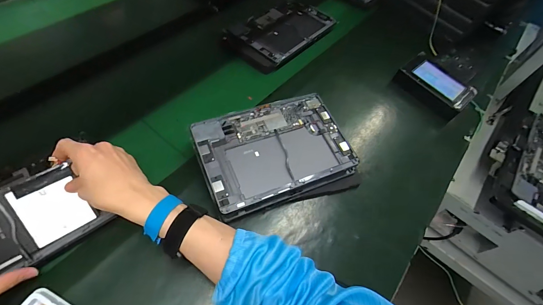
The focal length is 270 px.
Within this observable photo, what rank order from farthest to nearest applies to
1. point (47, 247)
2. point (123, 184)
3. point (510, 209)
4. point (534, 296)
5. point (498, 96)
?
point (498, 96) > point (534, 296) > point (510, 209) > point (47, 247) > point (123, 184)

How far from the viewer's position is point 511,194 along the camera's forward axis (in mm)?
495

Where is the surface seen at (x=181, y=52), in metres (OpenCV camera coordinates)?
(-0.244, -0.272, 0.744)

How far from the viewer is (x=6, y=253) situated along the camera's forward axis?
35.3cm

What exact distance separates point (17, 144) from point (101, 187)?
1.028ft

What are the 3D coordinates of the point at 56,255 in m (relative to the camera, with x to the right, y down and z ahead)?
(-0.291, 0.139, 0.371)

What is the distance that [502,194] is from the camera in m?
0.508

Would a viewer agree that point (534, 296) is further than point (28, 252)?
Yes

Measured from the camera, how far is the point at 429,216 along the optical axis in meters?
0.496

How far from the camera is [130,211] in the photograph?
32.1 centimetres

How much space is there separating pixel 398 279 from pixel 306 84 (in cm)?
42.6

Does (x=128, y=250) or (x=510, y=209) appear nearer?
(x=128, y=250)

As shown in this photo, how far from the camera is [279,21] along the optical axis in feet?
2.386

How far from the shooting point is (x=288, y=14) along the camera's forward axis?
748 mm

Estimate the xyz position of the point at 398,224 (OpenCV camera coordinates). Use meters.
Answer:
(0.215, 0.122, 0.465)

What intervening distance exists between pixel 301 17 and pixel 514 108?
1.905ft

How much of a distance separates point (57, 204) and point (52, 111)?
252 mm

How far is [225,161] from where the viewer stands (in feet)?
1.464

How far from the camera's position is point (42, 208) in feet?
1.218

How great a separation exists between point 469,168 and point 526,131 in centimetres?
13.8

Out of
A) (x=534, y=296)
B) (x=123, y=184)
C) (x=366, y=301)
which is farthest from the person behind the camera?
(x=534, y=296)

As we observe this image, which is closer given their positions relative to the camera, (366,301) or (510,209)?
(366,301)

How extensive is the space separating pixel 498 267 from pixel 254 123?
0.635 meters
